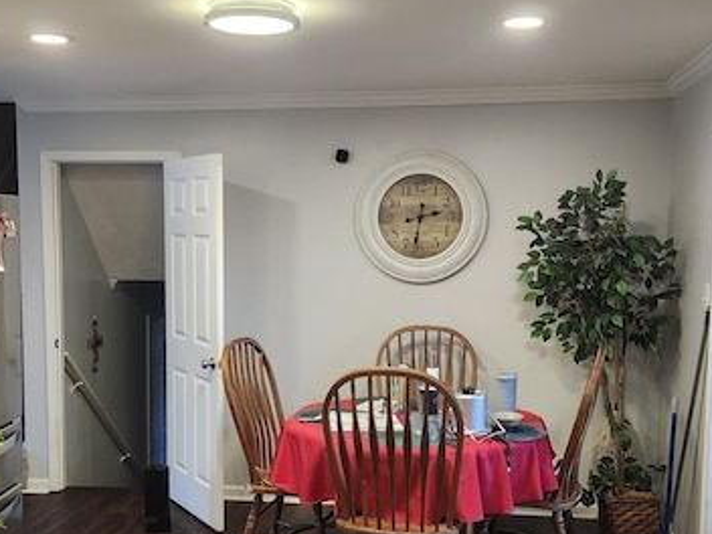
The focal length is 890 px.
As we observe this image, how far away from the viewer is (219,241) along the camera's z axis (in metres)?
4.49

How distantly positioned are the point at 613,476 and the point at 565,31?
222 centimetres

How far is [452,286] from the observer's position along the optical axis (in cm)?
504

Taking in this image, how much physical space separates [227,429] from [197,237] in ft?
3.96

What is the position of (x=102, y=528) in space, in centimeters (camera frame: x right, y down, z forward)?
(-135, 140, 463)

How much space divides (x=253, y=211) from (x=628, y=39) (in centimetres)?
231

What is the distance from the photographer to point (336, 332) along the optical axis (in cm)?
513

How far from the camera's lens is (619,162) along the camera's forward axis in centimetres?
493

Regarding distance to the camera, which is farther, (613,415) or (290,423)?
(613,415)

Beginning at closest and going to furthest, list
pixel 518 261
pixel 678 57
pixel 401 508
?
1. pixel 401 508
2. pixel 678 57
3. pixel 518 261

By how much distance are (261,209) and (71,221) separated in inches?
50.3

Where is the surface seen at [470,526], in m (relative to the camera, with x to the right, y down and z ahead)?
(0.48, 1.10, 3.70)

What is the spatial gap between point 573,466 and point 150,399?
3824mm

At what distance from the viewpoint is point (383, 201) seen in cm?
507

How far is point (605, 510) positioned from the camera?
4.46 meters

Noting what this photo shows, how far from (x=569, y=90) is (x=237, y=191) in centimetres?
192

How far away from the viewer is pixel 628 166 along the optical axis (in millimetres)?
4926

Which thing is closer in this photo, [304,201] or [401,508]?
[401,508]

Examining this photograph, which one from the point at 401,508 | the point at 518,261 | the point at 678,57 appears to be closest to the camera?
the point at 401,508

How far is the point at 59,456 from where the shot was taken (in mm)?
5290

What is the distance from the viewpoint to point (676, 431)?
4.29m

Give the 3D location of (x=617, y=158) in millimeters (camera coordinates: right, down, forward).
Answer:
(1414, -578, 4931)
